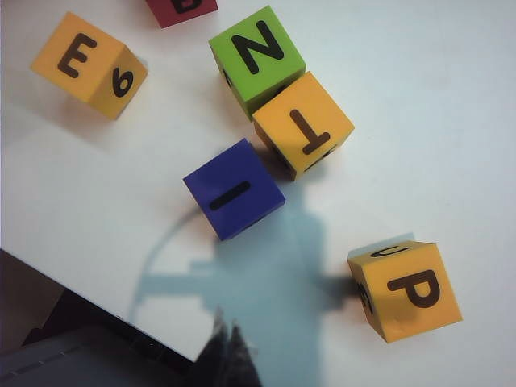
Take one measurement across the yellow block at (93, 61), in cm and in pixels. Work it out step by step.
True size ≈ 5.0 cm
Edge pixels: (73, 95), (110, 35)
Apparent size = √((110 - 73)² + (95 - 35)²) = 70 px
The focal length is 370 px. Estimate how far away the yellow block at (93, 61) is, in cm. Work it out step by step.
Depth = focal length × true size / apparent size = 370 × 5.0 / 70 = 26.4 cm
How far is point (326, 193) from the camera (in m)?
0.292
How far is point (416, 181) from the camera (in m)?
0.290
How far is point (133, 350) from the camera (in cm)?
87.1
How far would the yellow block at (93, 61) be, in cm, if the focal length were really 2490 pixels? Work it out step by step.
Depth = focal length × true size / apparent size = 2490 × 5.0 / 70 = 177.9 cm
